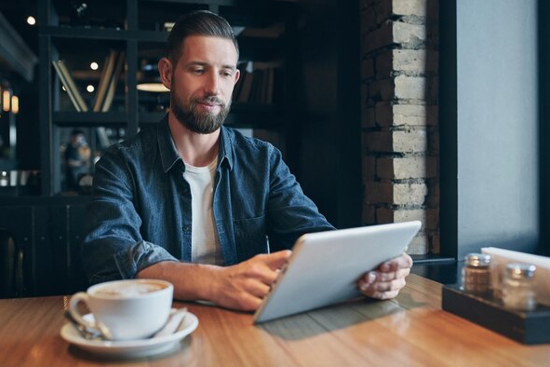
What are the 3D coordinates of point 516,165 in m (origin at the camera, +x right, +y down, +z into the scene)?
(0.92, -0.07, 2.20)

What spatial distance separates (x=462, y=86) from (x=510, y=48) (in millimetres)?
259

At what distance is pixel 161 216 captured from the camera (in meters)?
1.60

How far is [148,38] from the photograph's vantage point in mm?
2831

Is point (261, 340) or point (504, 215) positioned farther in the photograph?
point (504, 215)

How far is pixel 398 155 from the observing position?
87.2 inches

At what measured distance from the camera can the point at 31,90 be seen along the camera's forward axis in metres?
13.1

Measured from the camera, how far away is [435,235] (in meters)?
2.25

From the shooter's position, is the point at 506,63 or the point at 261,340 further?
the point at 506,63

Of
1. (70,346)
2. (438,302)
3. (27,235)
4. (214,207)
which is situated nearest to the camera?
(70,346)

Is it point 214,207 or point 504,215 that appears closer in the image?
point 214,207

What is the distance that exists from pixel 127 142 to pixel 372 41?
1.19 m

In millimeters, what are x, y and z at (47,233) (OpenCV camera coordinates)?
(-1069, 234, 2728)

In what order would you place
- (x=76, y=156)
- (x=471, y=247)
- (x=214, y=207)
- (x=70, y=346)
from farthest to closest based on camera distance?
(x=76, y=156), (x=471, y=247), (x=214, y=207), (x=70, y=346)

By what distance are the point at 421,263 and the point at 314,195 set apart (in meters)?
0.83

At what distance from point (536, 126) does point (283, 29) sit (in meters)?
1.46

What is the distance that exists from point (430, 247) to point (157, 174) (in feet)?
3.83

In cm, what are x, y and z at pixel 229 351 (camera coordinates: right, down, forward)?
(-7, 25, 87)

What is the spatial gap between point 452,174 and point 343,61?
2.32 ft

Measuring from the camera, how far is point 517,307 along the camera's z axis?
36.5 inches

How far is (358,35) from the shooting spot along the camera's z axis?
2.51m

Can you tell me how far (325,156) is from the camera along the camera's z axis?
2.65 metres

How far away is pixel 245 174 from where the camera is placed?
1.72 metres
